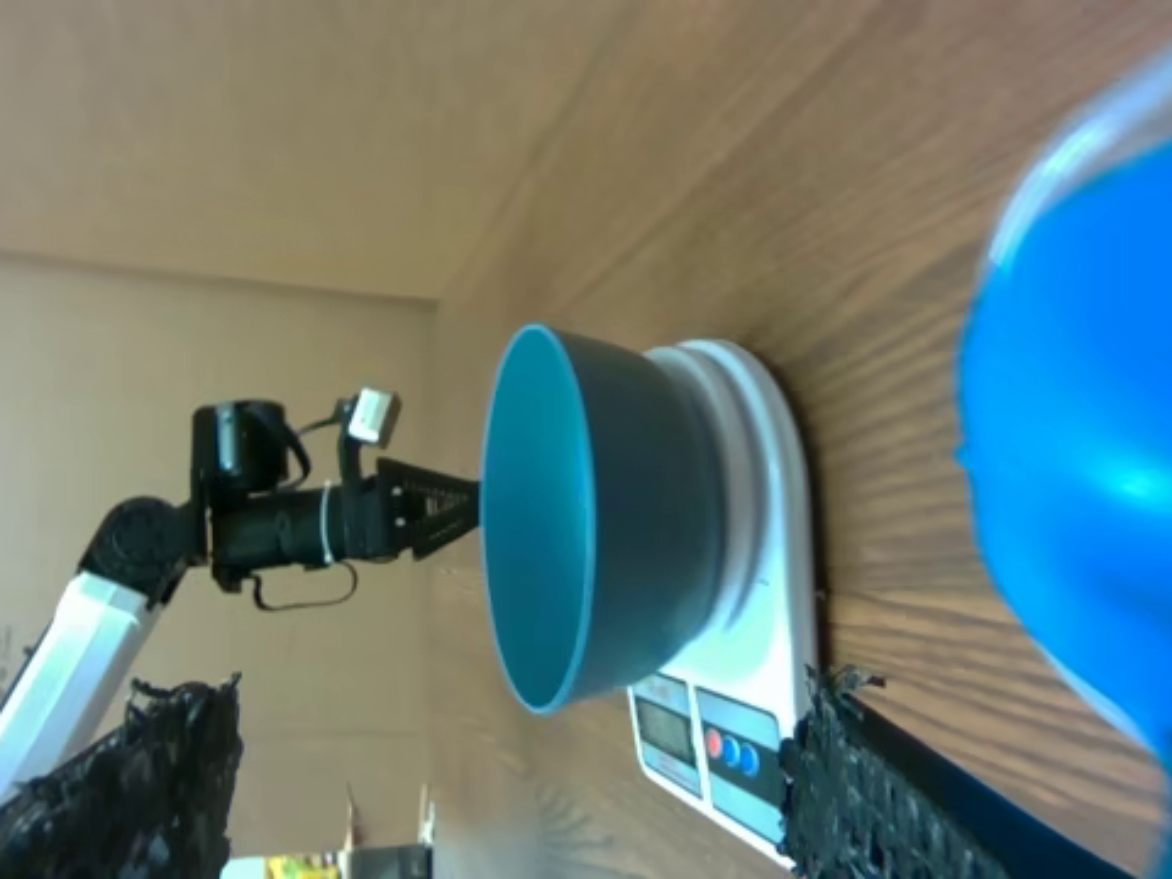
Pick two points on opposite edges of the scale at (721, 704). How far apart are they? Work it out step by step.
Actual size: about 21.0 cm
Opposite edges: (714, 819), (741, 349)
Size in pixels = sqrt((741 - 714)^2 + (819 - 349)^2) = 471 px
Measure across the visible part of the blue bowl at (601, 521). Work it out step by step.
Actual size: about 13.4 cm
Opposite edges: (601, 343), (601, 692)
Size in pixels = 692 - 343 = 349 px
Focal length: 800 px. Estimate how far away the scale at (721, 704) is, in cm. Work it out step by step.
Distance from the camera = focal length * actual size / size in pixels = 800 * 21.0 / 471 = 35.7 cm
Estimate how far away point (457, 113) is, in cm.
67.0
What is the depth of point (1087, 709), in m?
0.21
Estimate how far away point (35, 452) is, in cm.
100.3
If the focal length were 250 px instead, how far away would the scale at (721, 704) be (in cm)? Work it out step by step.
Distance from the camera = focal length * actual size / size in pixels = 250 * 21.0 / 471 = 11.1 cm
